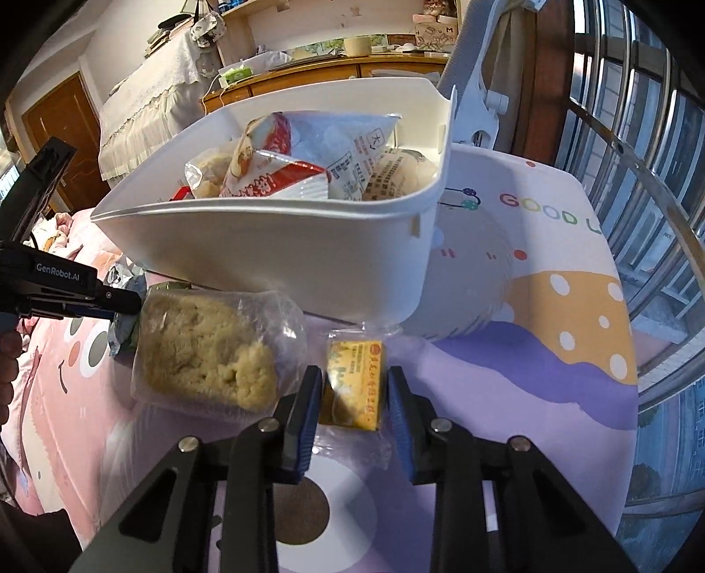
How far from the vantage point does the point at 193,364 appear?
118 mm

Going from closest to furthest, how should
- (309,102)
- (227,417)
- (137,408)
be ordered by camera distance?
1. (227,417)
2. (137,408)
3. (309,102)

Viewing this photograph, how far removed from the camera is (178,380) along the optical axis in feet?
0.384

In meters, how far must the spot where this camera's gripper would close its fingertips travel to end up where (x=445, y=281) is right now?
0.083

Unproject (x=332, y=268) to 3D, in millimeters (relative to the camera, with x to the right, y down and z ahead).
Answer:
(-8, -14, 108)

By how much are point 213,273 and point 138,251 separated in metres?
0.106

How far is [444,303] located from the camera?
0.154m

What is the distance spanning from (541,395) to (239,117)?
17.33 inches

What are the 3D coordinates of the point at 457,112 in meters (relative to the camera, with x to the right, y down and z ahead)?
(0.166, -0.303, 0.327)

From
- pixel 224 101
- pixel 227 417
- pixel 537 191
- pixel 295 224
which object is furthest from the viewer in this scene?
pixel 224 101

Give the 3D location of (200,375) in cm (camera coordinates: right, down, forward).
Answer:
(-7.6, 3.6, 11.7)

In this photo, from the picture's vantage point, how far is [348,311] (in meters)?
0.139

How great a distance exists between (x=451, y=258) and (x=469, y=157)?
0.548ft

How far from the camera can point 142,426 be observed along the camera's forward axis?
0.132 meters

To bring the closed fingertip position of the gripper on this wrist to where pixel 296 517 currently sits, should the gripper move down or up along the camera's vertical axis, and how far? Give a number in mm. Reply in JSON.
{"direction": "down", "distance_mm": 67}

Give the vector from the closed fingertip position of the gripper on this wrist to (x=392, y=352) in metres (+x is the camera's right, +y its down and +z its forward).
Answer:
(0.020, -0.010, 0.013)

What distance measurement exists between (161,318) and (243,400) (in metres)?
0.069

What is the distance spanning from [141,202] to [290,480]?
314 millimetres

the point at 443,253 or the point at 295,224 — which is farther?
the point at 443,253

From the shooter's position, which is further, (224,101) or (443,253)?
(224,101)

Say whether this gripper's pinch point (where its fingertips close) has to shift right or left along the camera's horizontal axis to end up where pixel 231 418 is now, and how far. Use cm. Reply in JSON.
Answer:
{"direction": "left", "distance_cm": 6.4}

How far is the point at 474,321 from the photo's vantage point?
0.472 feet

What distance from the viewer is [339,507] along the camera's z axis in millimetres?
100

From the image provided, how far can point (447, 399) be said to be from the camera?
12.3 centimetres

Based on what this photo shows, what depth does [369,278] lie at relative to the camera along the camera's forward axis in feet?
0.350

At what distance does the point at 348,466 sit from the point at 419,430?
5.6cm
